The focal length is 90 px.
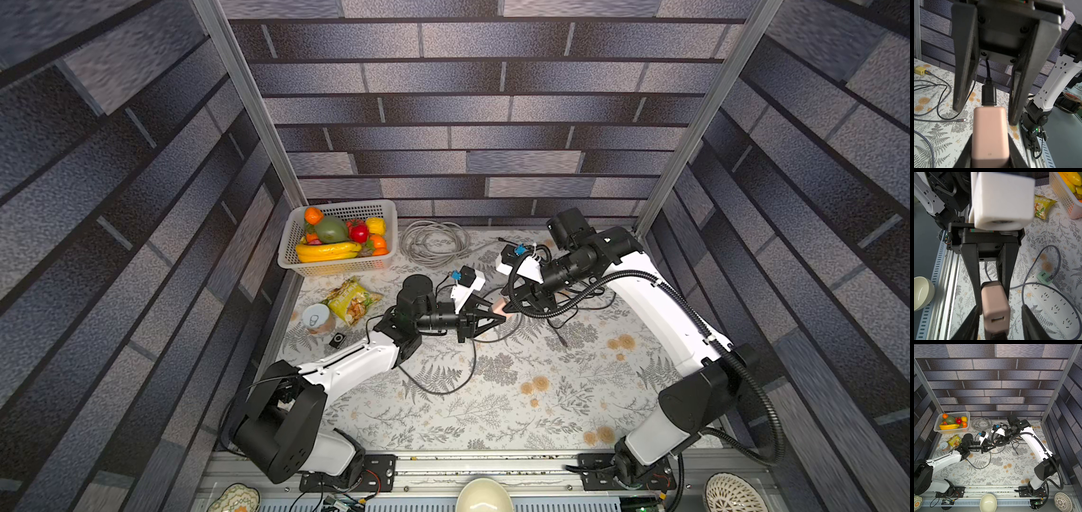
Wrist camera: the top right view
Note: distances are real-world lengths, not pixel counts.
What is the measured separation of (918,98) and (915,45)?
0.43m

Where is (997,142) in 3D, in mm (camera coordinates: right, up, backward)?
(-1, -34, -59)

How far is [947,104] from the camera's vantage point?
15.48 inches

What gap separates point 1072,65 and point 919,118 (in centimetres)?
51.8

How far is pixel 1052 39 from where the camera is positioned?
0.07 meters

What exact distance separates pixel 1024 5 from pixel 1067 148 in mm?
622

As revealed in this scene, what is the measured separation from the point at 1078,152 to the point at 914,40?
1095mm

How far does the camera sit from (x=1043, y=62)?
0.259ft

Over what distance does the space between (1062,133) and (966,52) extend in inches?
27.04

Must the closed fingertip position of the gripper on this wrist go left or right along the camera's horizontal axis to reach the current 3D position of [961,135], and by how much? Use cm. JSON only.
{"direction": "left", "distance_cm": 12.0}

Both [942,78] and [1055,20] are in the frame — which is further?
[942,78]

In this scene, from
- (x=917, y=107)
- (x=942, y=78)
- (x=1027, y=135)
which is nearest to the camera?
(x=917, y=107)

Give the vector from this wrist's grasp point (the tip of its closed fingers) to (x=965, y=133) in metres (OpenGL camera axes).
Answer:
(-0.110, -0.117, -0.236)

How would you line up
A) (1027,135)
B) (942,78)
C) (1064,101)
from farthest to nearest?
(1064,101), (942,78), (1027,135)

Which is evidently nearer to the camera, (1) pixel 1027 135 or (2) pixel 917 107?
(2) pixel 917 107

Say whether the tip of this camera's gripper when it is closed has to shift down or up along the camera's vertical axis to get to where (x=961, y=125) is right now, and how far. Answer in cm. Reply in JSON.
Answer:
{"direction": "down", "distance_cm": 9.9}

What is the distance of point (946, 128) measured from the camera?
315 millimetres

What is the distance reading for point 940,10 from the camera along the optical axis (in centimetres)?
51.1

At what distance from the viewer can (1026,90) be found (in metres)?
0.08

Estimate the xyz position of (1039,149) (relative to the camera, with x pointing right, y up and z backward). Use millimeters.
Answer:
(163, -246, -399)

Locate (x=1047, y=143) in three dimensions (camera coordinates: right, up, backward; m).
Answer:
(0.225, -0.256, -0.462)

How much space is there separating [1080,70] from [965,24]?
1.262 feet

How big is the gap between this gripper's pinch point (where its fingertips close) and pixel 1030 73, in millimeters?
69

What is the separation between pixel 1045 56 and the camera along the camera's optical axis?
0.256ft

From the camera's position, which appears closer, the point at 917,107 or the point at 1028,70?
the point at 1028,70

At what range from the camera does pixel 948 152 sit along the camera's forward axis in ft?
0.88

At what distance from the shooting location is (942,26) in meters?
0.55
